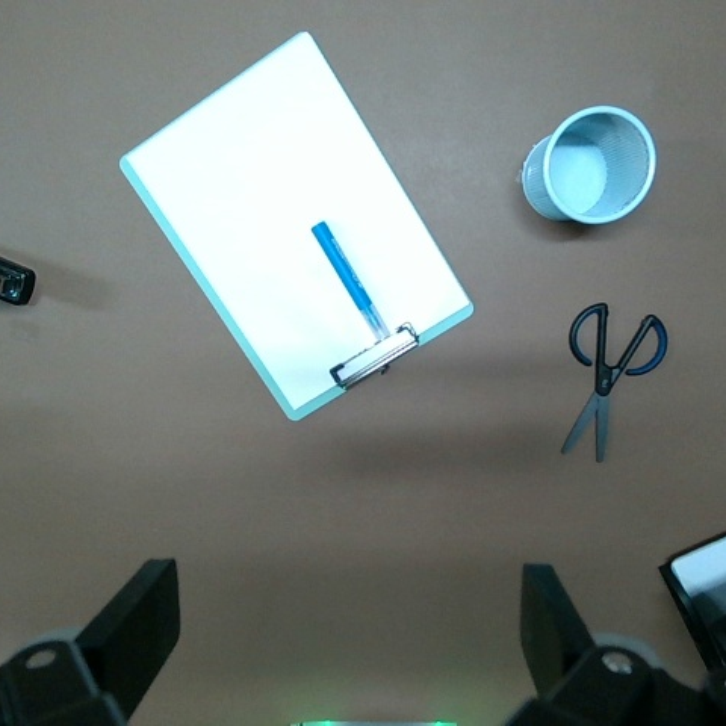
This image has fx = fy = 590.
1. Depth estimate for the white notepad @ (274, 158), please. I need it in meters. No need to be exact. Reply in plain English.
Measured from the camera, the white notepad @ (274, 158) is 0.56 m away.
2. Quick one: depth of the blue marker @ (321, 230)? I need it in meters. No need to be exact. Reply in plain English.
Along the camera's viewing axis, the blue marker @ (321, 230) is 0.56 m out.
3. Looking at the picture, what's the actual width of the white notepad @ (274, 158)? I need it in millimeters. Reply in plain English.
The estimated width of the white notepad @ (274, 158) is 219 mm.
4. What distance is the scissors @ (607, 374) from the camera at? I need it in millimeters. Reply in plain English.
Measured from the camera, the scissors @ (607, 374) is 593 mm away.
